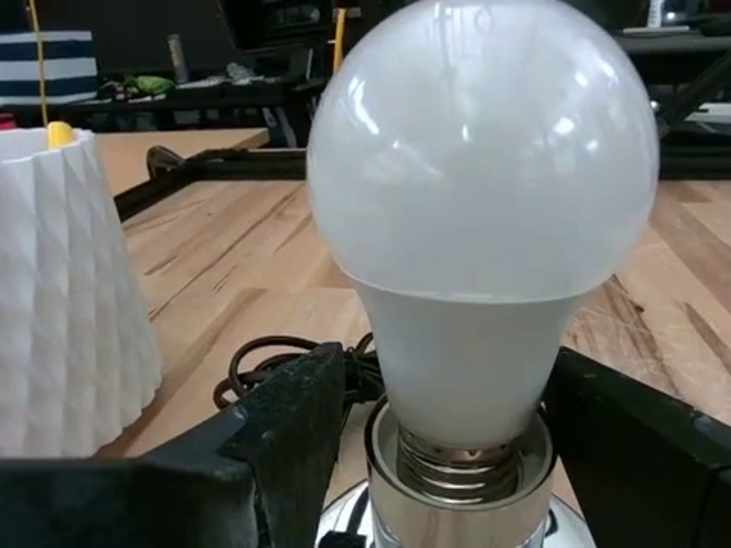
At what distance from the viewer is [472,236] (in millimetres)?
61

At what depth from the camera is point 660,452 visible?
0.06 metres

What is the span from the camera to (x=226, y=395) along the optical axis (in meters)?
0.24

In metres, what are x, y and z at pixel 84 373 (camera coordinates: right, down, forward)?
(-0.107, 0.038, 0.190)

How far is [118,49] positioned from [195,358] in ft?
8.28

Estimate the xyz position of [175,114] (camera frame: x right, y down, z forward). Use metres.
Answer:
(-0.815, -0.686, 2.151)

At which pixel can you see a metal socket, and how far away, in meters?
(453, 522), 0.085 meters

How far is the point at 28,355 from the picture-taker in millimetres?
173

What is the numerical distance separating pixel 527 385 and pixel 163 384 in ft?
0.72

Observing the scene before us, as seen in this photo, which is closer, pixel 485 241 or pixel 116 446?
pixel 485 241

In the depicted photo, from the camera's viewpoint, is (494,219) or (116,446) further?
(116,446)

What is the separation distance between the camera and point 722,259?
33.6cm

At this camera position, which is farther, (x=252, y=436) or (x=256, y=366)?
(x=256, y=366)

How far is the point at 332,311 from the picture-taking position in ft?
1.01

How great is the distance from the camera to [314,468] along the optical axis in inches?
3.21

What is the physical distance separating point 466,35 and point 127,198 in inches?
21.26

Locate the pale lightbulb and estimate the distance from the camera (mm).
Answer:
[483, 168], 58 mm

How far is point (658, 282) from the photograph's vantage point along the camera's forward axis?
0.31m

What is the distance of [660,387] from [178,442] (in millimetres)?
229
